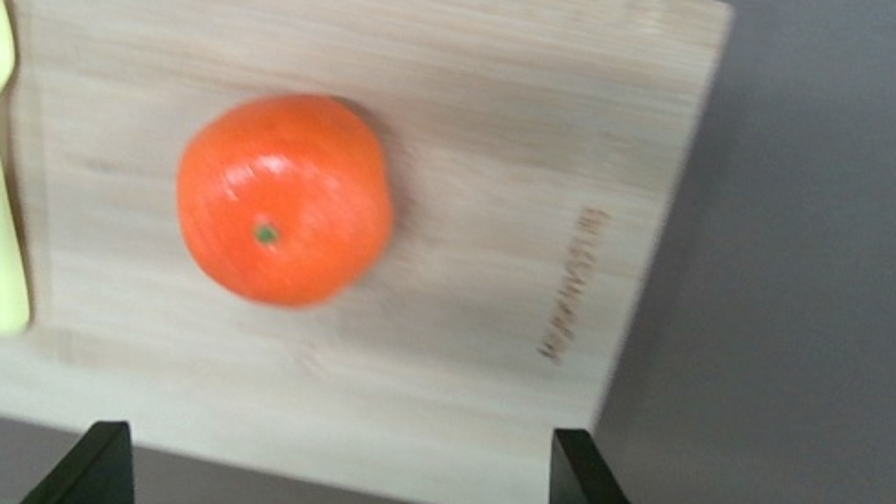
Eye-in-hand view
State the gripper-frame displacement from the fingertips to the orange. [cm] Left 2.2 cm, up 5.6 cm and forward 6.8 cm
State the gripper-frame displacement from the fingertips to the board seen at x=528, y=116. [cm] Right 6.4 cm, up 8.4 cm and forward 11.3 cm
